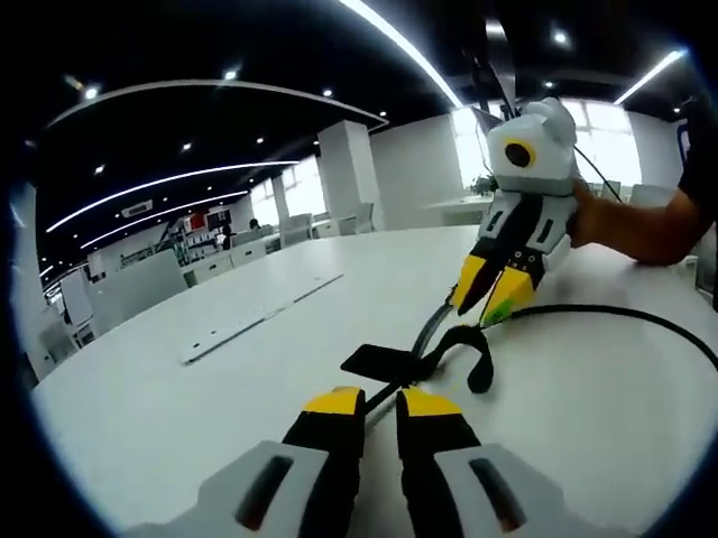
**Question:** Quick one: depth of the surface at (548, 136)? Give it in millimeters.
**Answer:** 121

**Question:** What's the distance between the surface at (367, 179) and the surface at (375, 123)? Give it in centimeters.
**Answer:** 144.1

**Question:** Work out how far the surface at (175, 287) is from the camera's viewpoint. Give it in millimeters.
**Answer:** 692

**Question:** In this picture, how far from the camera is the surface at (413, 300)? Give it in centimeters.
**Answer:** 26.0

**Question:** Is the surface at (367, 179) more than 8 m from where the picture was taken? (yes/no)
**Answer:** No

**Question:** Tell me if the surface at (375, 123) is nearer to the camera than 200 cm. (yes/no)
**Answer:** No

